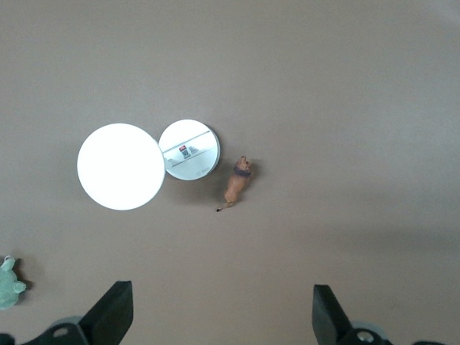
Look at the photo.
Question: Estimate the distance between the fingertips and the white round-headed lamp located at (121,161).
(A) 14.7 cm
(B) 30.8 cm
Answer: B

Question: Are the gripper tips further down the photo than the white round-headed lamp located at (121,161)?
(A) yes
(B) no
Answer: A

